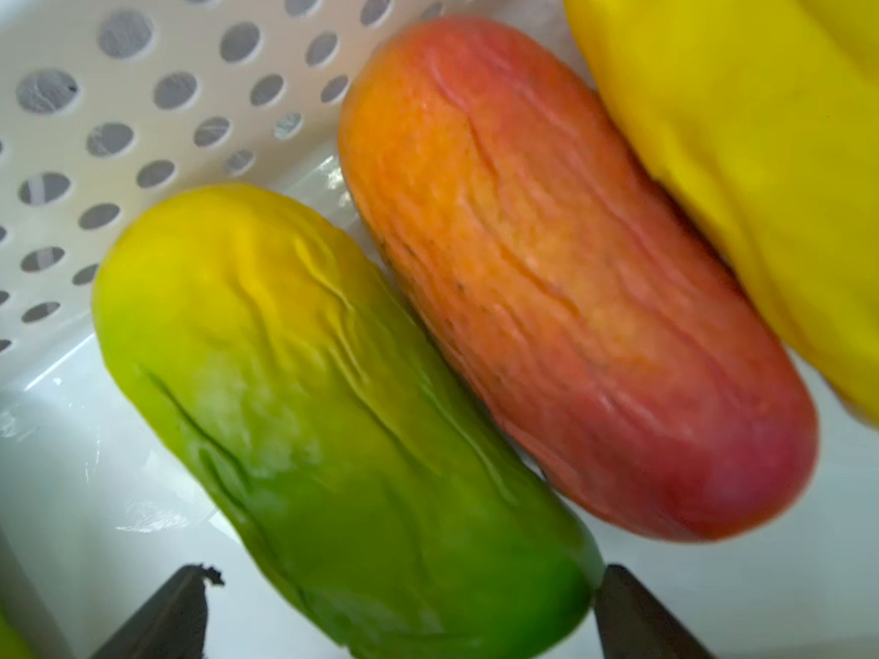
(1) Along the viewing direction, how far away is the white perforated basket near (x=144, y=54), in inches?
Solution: 3.2in.
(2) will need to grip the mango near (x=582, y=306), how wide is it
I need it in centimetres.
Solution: 4.8cm.
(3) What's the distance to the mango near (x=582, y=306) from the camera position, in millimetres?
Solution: 85mm.
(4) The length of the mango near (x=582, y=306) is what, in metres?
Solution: 0.105m.
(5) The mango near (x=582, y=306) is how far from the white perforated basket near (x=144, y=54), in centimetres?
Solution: 8.3cm.
